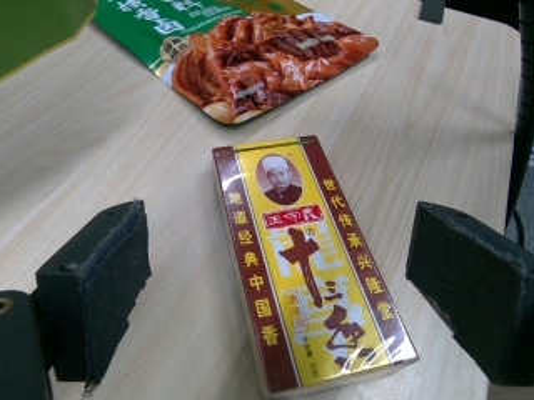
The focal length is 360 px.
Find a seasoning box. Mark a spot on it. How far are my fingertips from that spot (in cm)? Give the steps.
Where the fingertips would meet: at (277, 224), depth ≈ 11.4 cm
Seasoning box: at (331, 342), depth ≈ 13.5 cm
Ahead = object depth - fingertip depth = 13.5 - 11.4 = 2.1 cm
Right of the fingertips ≈ 2.2 cm
Down from the fingertips ≈ 4.6 cm
Total distance = √(ahead² + right² + down²) = √(2.1² + 2.2² + 4.6²) = 5.5 cm
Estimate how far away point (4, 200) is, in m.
0.19
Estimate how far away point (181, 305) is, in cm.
16.5
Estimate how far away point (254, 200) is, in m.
0.17
